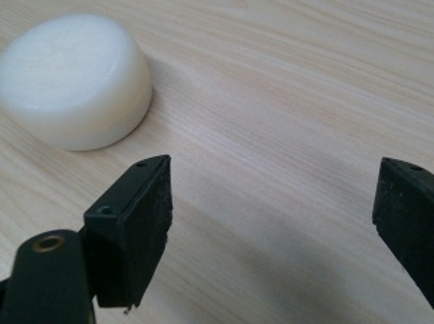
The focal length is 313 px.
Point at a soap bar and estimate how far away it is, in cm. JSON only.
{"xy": [74, 81], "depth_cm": 13.4}
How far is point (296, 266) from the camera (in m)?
0.125
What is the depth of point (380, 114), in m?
0.159
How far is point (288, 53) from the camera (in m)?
0.181
